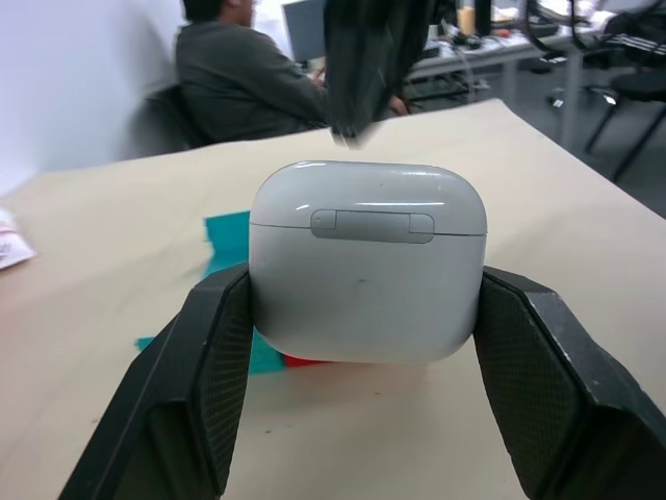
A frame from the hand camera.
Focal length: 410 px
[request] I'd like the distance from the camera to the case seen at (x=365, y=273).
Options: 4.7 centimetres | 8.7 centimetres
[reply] 8.7 centimetres
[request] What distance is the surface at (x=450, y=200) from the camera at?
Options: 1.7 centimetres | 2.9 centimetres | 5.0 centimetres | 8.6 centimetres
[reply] 8.6 centimetres
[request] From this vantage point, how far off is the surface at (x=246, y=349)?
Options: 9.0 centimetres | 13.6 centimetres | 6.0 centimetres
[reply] 9.0 centimetres
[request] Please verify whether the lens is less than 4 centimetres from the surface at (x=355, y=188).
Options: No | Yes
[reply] No
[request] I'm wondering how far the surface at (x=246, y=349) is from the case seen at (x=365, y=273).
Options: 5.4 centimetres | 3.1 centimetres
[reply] 3.1 centimetres
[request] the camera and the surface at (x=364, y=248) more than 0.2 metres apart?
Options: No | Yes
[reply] No
